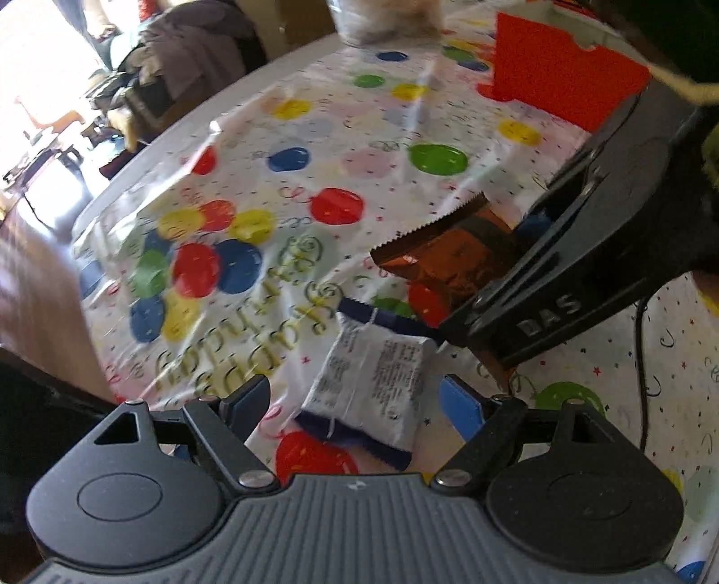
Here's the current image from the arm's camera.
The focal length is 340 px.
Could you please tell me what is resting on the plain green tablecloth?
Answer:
The tablecloth is actually white with colourful balloons, and small wrapped packets are resting on it.
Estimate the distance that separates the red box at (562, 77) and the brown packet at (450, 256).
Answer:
11.8 inches
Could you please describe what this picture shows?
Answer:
A black gripper is over a table with a balloon-patterned cloth, where a white and dark blue packet lies between its fingers, with a brown packet beside another black device and a red box farther back.
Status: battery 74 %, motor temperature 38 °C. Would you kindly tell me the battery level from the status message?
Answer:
The battery level is 74 %.
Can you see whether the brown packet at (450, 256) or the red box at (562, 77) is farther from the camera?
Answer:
The red box
